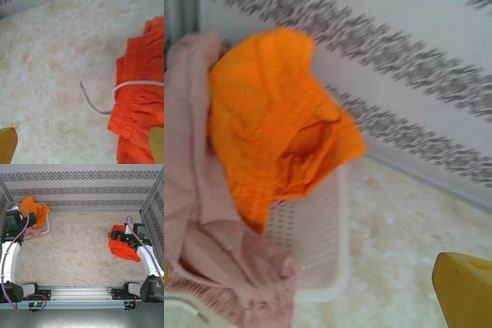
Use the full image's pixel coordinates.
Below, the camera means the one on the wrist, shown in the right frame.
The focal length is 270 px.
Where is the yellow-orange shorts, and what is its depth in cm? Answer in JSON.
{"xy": [268, 130], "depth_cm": 35.3}
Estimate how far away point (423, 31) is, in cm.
38.2
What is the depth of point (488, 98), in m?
0.428
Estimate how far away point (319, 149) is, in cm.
42.3
